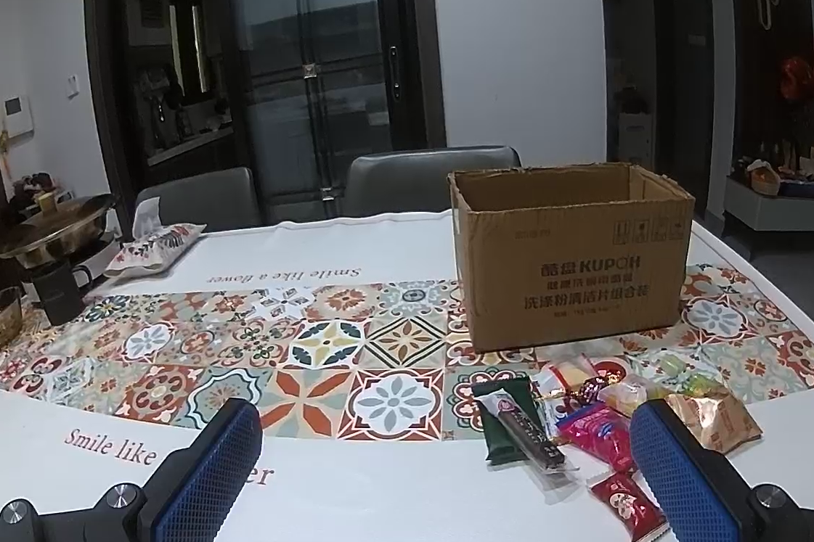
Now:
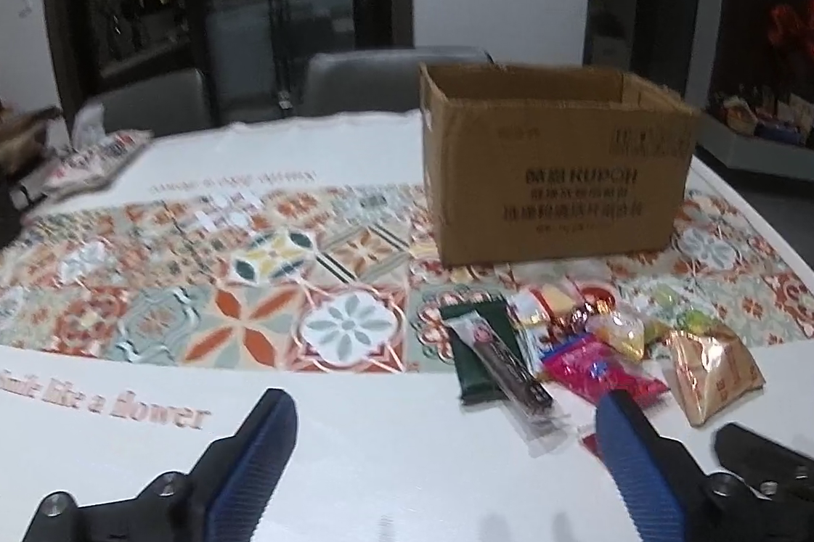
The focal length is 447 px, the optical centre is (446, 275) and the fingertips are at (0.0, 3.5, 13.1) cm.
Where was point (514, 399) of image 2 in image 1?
[533, 458]
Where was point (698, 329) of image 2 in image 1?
[699, 391]
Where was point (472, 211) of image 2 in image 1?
[497, 303]
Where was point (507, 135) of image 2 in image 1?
[523, 236]
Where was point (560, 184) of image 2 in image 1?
[572, 275]
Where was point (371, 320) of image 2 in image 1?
[413, 398]
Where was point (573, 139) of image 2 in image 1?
[580, 235]
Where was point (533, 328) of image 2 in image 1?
[551, 400]
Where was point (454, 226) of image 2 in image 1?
[482, 316]
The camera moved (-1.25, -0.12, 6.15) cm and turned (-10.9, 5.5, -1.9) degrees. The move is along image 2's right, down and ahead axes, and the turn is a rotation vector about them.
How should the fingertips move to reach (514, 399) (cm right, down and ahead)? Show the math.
Same point in image 1: (533, 458)
Lens distortion: too large to triangulate
Depth ≈ 25.7 cm
Right of the camera ≈ 4.1 cm
Down from the camera ≈ 7.3 cm
From the fingertips = (right, down, depth) - fingertips = (4.1, 7.3, 25.7) - (0.0, 3.5, 13.1) = (4.1, 3.8, 12.6) cm
Would closing now pinch that exact spot? no
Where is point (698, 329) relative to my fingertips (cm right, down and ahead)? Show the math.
Same point in image 1: (699, 391)
Lens distortion: too large to triangulate
Depth ≈ 30.9 cm
Right of the camera ≈ 19.8 cm
Down from the camera ≈ 4.2 cm
From the fingertips = (right, down, depth) - fingertips = (19.8, 4.2, 30.9) - (0.0, 3.5, 13.1) = (19.8, 0.7, 17.8) cm
Would closing now pinch that exact spot? no
